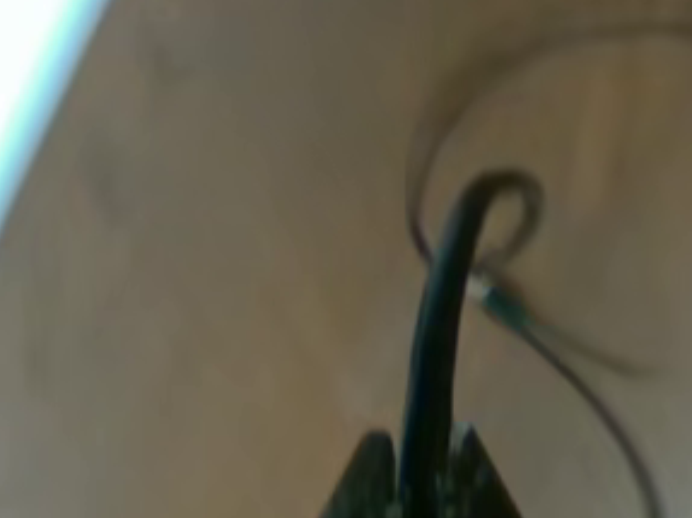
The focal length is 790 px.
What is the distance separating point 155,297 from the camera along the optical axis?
1.567 feet

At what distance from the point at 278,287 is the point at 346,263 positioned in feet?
0.147

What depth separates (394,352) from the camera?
0.397 m

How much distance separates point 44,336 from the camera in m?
0.528

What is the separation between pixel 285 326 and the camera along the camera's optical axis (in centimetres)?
43.0

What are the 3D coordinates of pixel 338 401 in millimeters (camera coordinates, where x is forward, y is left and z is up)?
(415, 3, -74)

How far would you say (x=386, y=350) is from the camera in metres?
0.399

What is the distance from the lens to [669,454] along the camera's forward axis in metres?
0.331

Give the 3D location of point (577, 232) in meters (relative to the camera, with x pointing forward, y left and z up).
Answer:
(0.347, -0.105, 0.012)

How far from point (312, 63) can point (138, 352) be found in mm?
205

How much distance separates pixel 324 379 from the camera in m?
0.419

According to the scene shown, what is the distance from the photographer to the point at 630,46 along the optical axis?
13.05 inches

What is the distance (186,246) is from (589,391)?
24.2 cm

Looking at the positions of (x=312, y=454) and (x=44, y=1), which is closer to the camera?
(x=312, y=454)

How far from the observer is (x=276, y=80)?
0.428 m

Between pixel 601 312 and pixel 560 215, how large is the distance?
0.047m

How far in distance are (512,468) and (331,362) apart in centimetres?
10.7

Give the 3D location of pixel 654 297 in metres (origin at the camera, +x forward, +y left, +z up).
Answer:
(0.332, -0.134, -0.017)

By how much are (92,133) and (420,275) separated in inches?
9.56

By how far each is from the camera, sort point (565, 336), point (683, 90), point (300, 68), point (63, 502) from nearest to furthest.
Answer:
point (683, 90) → point (565, 336) → point (300, 68) → point (63, 502)

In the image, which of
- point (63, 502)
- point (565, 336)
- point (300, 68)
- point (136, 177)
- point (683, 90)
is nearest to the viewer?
point (683, 90)

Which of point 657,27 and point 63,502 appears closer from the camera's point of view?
point 657,27

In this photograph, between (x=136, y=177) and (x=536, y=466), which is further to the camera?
(x=136, y=177)
